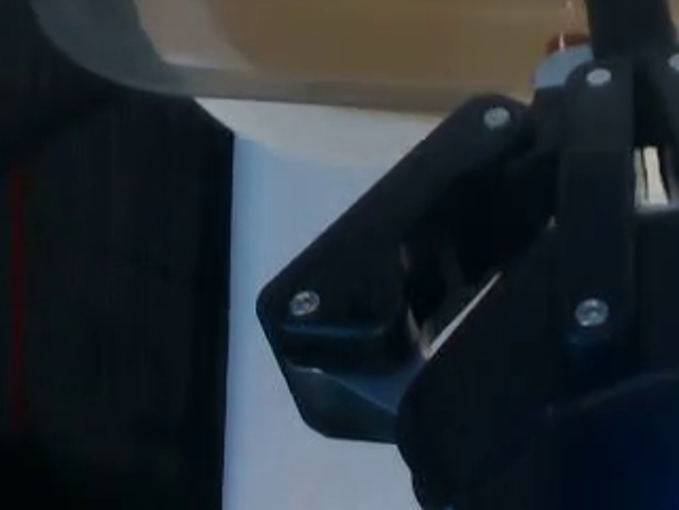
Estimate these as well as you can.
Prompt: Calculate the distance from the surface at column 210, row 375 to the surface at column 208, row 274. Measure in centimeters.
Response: 14.1 centimeters.

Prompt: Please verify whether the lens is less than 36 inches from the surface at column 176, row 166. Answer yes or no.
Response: No.

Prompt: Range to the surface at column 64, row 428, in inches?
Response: 68.7 inches.

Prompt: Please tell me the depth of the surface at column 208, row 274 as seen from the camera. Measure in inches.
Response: 61.9 inches.

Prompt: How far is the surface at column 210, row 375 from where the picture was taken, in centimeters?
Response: 163.3 centimeters.

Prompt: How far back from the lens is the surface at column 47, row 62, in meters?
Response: 1.500 meters.

